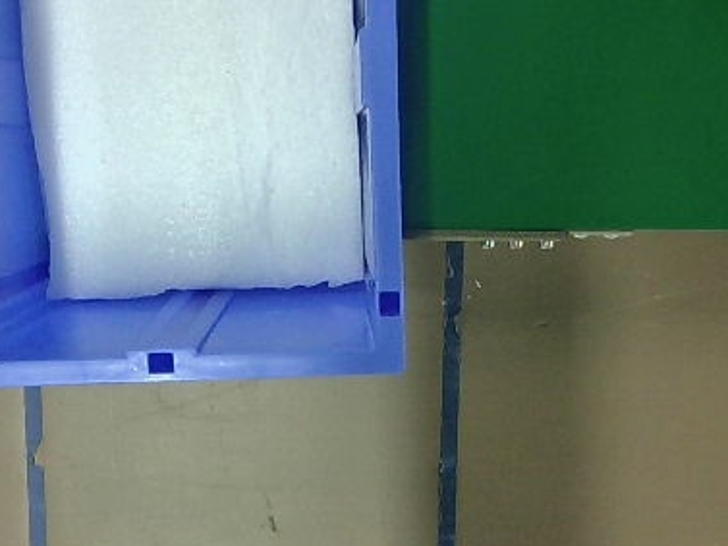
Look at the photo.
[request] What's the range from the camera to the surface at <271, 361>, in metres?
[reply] Around 0.367 metres
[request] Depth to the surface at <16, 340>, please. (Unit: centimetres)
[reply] Around 39.8 centimetres
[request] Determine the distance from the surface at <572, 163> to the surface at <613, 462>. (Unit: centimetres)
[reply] Around 19.6 centimetres
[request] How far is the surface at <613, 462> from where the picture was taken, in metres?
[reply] Around 0.527 metres
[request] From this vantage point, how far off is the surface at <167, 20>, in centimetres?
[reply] Around 44.5 centimetres
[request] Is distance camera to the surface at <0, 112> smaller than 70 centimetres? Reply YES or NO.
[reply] YES
